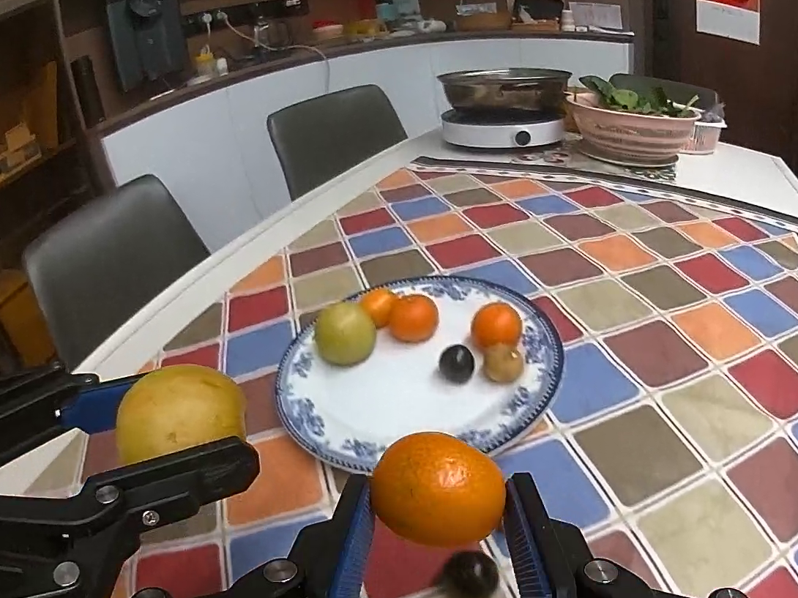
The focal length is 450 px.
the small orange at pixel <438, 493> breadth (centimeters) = 3.4
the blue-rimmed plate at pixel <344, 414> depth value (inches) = 12.3
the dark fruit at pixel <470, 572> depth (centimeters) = 19.9
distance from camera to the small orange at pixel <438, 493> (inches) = 4.1
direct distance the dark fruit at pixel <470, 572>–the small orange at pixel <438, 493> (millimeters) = 117
